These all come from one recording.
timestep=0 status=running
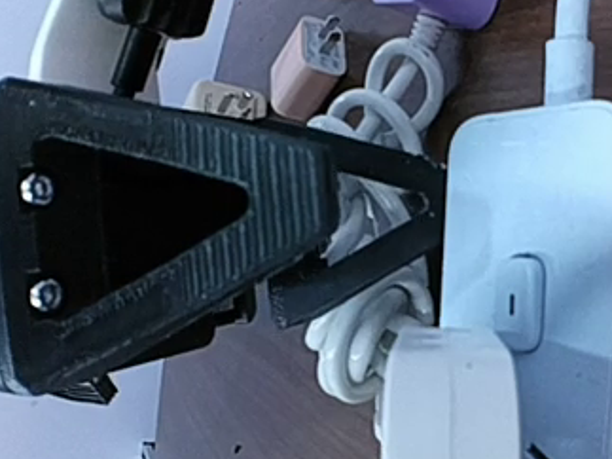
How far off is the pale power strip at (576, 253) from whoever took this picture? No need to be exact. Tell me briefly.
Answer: Maybe 10 cm.
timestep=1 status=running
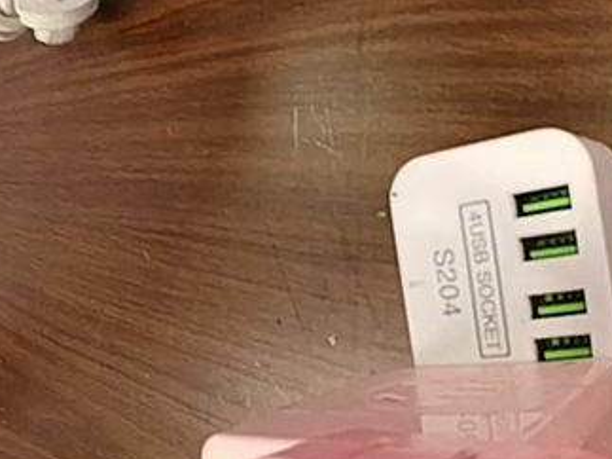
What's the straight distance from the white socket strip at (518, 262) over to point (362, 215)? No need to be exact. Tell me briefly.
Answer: Somewhere around 6 cm.
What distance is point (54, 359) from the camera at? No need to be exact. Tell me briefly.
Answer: 28 cm.
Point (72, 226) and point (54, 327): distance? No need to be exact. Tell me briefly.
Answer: Straight line: 5 cm.
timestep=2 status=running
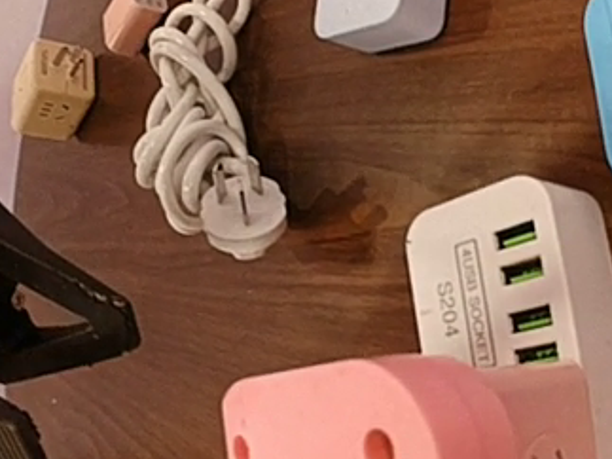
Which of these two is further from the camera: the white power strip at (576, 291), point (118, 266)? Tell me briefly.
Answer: It would be point (118, 266).
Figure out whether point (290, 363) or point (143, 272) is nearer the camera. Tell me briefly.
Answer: The closer one is point (290, 363).
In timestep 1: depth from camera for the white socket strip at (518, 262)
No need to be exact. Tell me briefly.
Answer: About 13 cm from the camera.
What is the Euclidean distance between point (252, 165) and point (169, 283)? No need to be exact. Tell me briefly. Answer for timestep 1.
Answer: 6 cm or so.
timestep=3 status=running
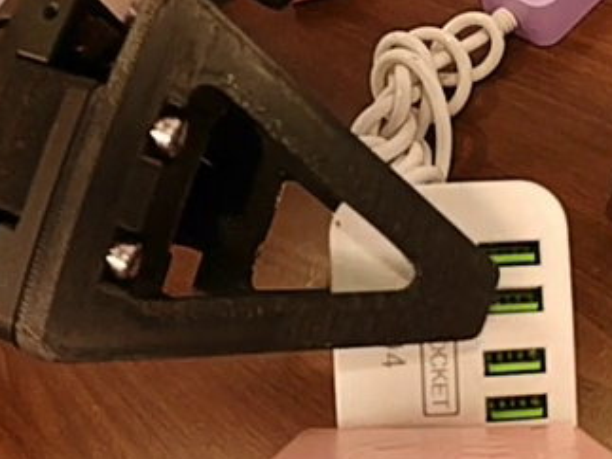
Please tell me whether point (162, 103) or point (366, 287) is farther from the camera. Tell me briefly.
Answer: Point (366, 287), by depth.
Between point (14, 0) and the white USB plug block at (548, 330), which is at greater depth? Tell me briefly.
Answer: I'd go with point (14, 0).
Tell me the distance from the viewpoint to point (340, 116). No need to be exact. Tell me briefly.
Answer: That's 34 cm.
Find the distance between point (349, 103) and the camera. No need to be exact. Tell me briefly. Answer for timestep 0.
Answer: Somewhere near 25 cm.
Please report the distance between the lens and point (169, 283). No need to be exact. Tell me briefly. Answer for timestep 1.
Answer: It's roughly 23 cm from the lens.
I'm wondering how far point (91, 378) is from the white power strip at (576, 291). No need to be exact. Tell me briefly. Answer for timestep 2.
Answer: They're about 39 cm apart.
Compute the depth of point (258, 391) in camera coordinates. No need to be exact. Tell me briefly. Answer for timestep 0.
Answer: I'd estimate 39 cm.
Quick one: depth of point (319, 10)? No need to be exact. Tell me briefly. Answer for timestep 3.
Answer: I'd say 37 cm.
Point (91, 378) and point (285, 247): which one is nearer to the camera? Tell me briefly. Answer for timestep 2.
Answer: Point (285, 247), I think.
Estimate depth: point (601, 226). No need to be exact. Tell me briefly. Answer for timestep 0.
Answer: Roughly 10 cm from the viewpoint.
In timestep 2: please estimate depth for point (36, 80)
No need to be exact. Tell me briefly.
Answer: 46 cm or so.
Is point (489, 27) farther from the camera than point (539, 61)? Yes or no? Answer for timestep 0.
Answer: yes
